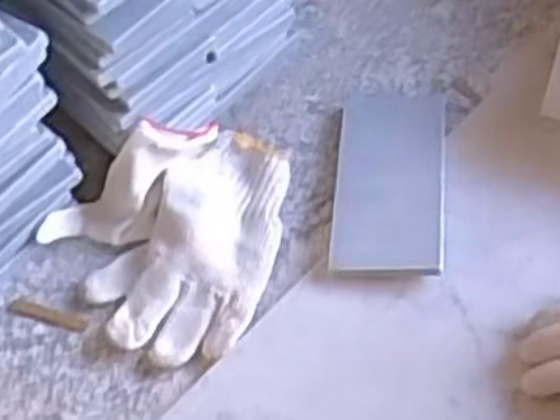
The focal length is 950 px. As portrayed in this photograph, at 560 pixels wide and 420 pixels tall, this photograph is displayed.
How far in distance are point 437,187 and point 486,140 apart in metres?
0.060

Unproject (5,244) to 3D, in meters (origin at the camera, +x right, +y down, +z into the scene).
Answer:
(-0.175, 0.022, 0.641)

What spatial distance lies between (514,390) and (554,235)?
122 mm

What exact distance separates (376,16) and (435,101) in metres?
0.097

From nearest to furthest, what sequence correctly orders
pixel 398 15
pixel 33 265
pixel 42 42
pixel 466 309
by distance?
pixel 42 42 < pixel 466 309 < pixel 33 265 < pixel 398 15

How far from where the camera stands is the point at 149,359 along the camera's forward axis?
63.0 centimetres

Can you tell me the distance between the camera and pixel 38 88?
1.850 feet

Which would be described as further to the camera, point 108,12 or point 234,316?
point 234,316

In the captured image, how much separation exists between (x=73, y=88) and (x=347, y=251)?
0.209 m

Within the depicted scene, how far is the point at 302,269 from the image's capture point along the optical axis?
649 mm

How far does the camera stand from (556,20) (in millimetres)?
728

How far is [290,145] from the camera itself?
70.4cm

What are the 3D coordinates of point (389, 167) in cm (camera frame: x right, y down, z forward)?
(7.8, -3.0, 67.4)

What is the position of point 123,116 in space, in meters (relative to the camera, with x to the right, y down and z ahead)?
(-0.099, -0.060, 0.621)

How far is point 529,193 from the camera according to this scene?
657 mm

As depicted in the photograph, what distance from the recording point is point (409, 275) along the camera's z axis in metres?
0.620

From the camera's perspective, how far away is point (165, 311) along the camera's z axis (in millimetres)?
639

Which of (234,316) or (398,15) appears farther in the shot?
(398,15)

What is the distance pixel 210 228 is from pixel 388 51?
20.3cm

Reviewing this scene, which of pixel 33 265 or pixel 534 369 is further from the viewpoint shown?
pixel 33 265

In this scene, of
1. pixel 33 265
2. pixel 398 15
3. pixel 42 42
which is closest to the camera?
pixel 42 42

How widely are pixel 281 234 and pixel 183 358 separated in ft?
0.348

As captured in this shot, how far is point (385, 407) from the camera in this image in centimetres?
58.5
